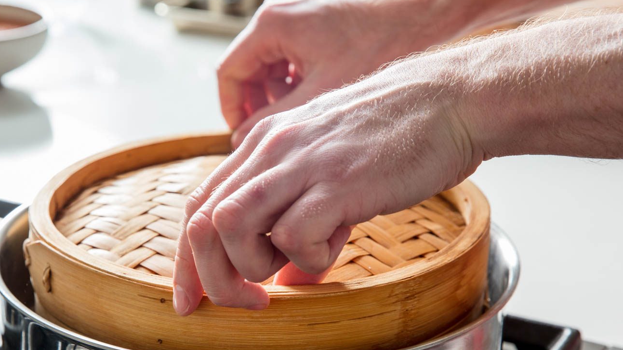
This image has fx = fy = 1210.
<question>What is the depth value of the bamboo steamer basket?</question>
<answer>619 millimeters.</answer>
